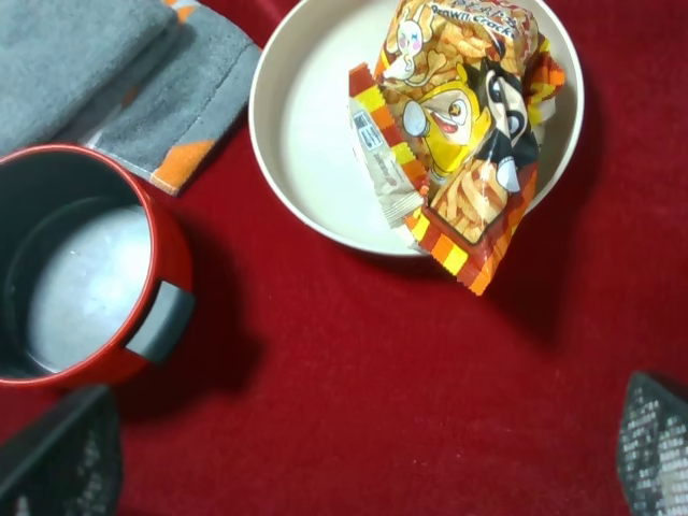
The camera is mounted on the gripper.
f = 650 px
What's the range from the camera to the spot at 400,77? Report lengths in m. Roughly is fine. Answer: about 0.39 m
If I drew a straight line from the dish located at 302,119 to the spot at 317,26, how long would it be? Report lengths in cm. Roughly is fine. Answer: about 7 cm
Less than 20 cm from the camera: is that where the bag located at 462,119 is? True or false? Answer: false
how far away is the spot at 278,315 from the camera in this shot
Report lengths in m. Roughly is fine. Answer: about 0.42 m
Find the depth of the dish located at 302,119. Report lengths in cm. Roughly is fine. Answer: about 45 cm
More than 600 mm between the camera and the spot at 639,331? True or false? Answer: false
